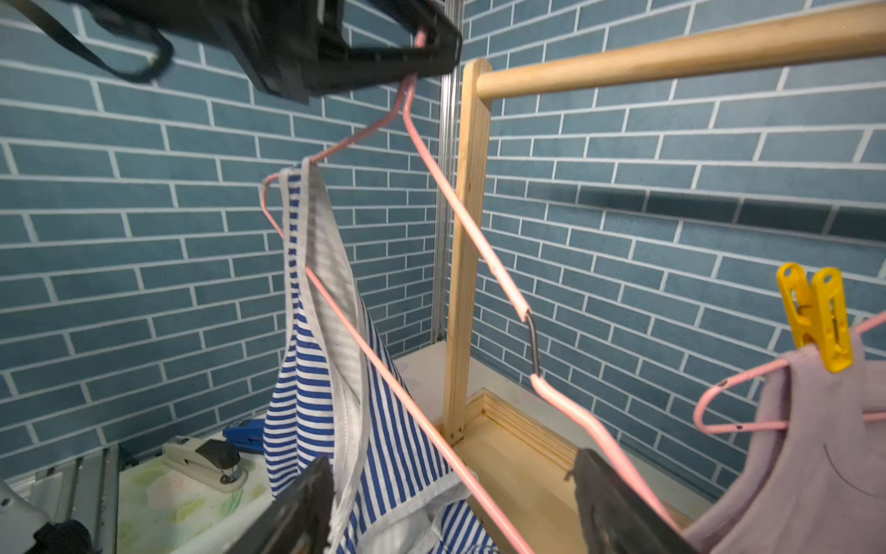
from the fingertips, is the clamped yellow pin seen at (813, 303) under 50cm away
yes

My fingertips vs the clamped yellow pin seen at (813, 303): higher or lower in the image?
lower

